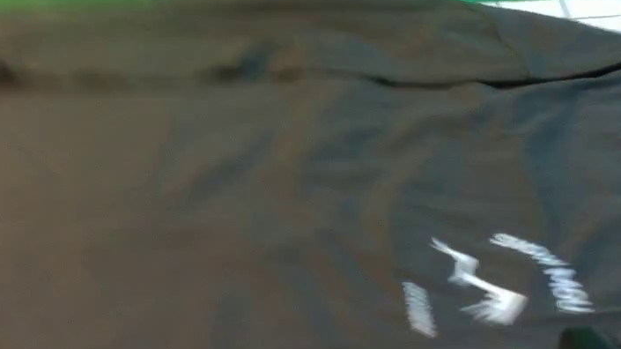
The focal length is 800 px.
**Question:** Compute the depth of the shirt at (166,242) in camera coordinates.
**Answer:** Roughly 415 mm.

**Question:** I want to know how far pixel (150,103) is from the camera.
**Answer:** Roughly 534 mm.

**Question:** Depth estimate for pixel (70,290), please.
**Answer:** Roughly 396 mm.

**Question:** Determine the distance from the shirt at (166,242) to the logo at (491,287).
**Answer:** Roughly 166 mm.

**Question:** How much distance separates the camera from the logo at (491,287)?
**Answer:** Roughly 355 mm.

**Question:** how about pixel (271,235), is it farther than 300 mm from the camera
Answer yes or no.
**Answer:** Yes.

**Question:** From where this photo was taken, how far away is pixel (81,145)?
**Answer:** Roughly 504 mm.

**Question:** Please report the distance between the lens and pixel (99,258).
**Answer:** Roughly 412 mm.

